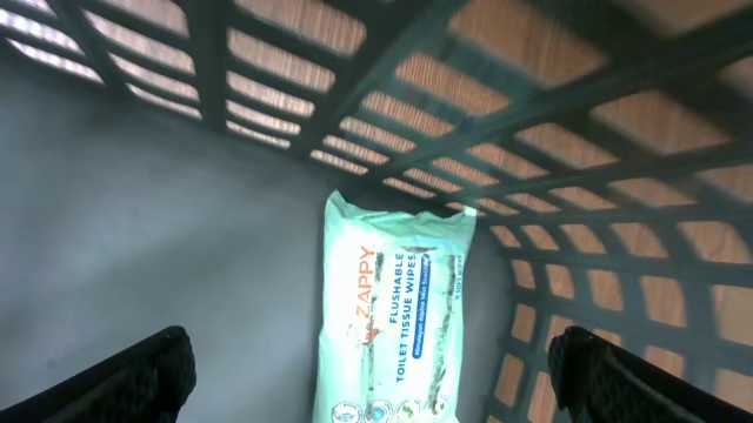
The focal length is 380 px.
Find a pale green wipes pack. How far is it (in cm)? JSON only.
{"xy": [391, 336], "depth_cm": 17.4}
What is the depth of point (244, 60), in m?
0.097
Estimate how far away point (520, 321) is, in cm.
20.7
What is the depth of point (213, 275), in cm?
17.7
